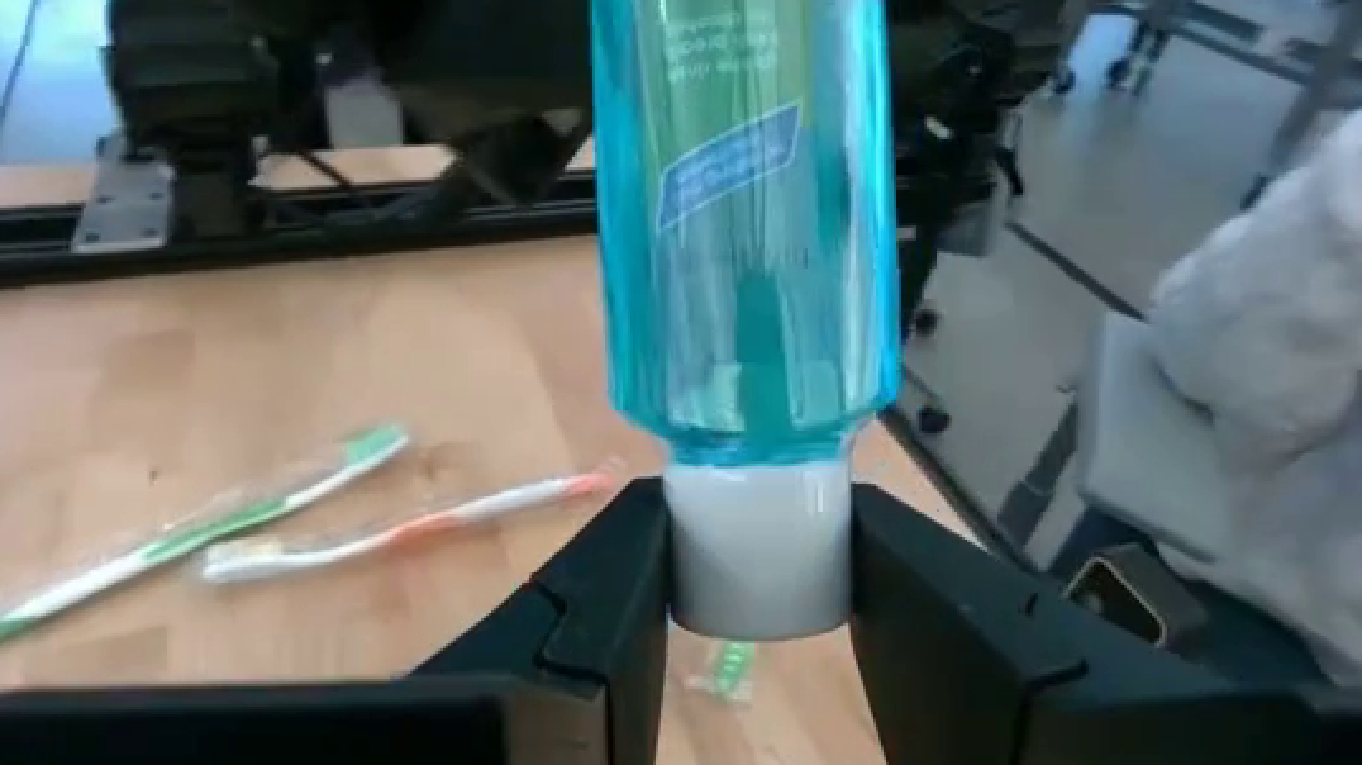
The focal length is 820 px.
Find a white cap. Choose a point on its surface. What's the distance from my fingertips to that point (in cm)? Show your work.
Where the fingertips would meet: at (756, 511), depth ≈ 11.0 cm
White cap: at (760, 515), depth ≈ 9.2 cm
Forward = object depth − fingertip depth = 9.2 − 11.0 = -1.8 cm
Right of the fingertips ≈ -0.1 cm
Down from the fingertips ≈ -0.3 cm
Distance = √(forward² + right² + down²) = √((-1.8)² + (-0.1)² + (-0.3)²) = 1.8 cm
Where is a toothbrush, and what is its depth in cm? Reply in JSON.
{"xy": [365, 449], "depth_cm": 41.4}
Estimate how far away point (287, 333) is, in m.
0.490
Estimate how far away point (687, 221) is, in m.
0.090
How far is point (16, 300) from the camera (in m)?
0.488
